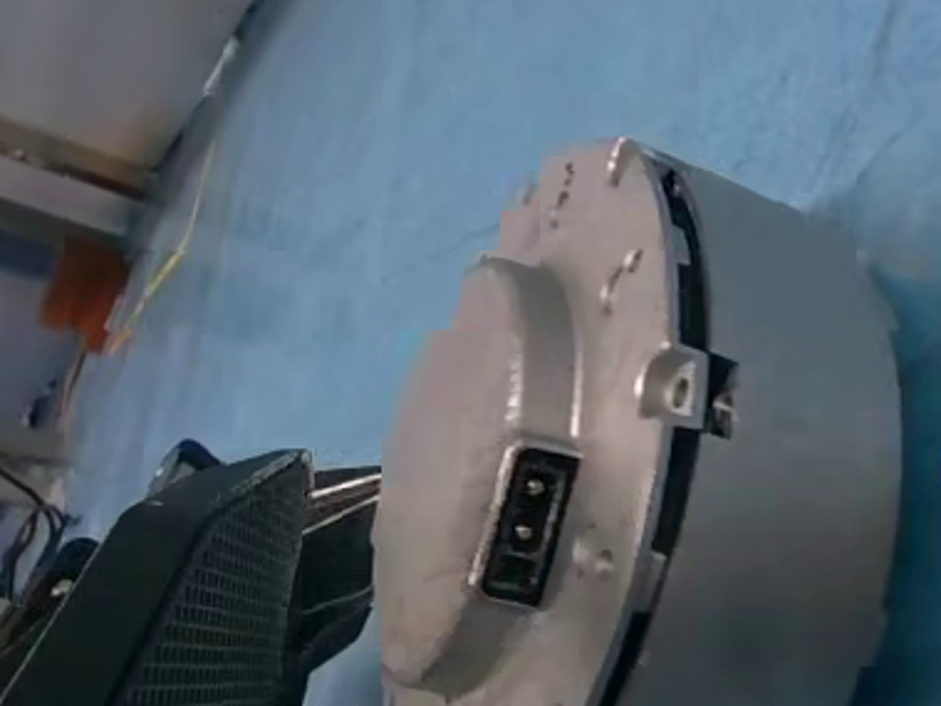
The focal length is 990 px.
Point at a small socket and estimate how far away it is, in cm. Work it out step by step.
Pixel: (518, 514)
Edge pixels: (507, 600), (546, 452)
Size in the image = sqrt((546 - 507)**2 + (600 - 452)**2) = 153 px
True size ~ 1.7 cm
Distance = focal length * true size / size in the image = 990 * 1.7 / 153 = 11.0 cm
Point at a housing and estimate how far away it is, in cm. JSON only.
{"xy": [788, 521], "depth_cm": 9.9}
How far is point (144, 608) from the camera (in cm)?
6.8
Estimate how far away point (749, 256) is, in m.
0.110
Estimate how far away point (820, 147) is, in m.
0.161
